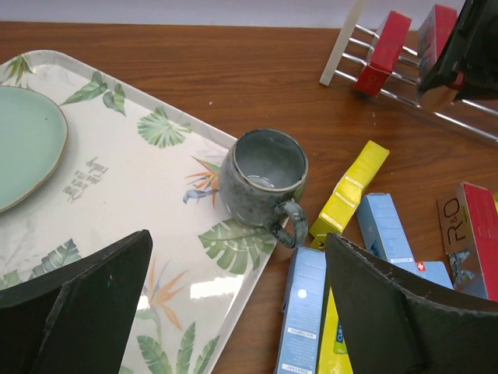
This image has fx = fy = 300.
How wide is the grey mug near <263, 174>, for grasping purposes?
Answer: 8.8 centimetres
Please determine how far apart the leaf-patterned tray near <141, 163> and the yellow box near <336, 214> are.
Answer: 24.6 centimetres
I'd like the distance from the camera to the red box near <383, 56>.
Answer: 46.0 centimetres
